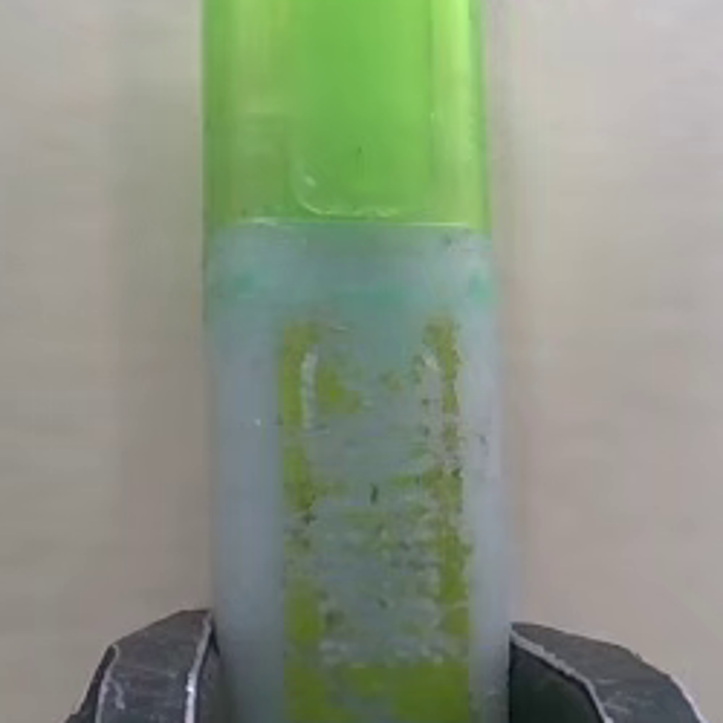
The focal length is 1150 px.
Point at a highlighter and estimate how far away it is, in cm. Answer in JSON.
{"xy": [348, 498], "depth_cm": 9.1}
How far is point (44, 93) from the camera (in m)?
0.108
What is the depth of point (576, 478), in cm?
11.3
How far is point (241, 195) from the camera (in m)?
0.092
